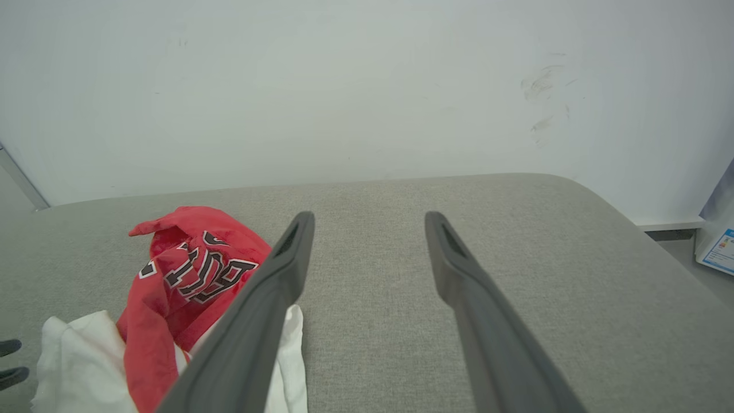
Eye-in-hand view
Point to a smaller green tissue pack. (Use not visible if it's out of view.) not visible
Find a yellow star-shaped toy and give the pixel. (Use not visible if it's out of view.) not visible
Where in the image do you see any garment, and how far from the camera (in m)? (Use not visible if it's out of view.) (189,270), 0.249 metres
